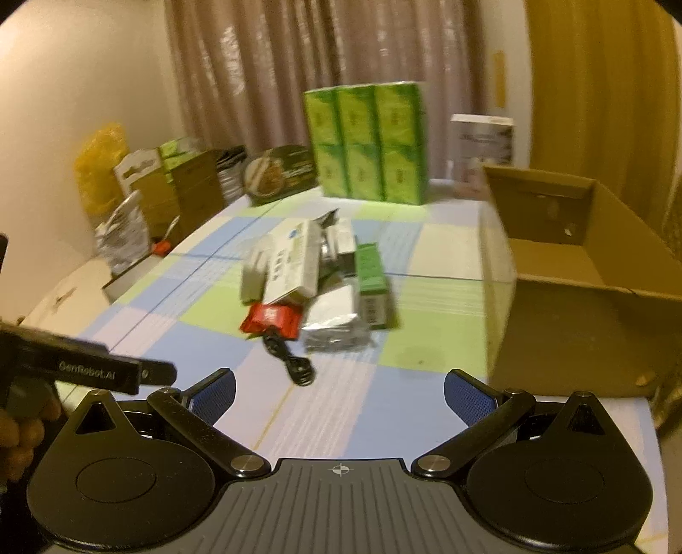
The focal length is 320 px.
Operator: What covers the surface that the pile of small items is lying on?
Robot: It is covered by a checked cloth in pale blue, green and white.
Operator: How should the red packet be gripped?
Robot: Gently, without crushing it.
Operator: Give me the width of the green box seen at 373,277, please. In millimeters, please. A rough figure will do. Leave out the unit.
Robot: 31
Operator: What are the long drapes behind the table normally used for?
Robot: They are used to block light and give privacy at a window.
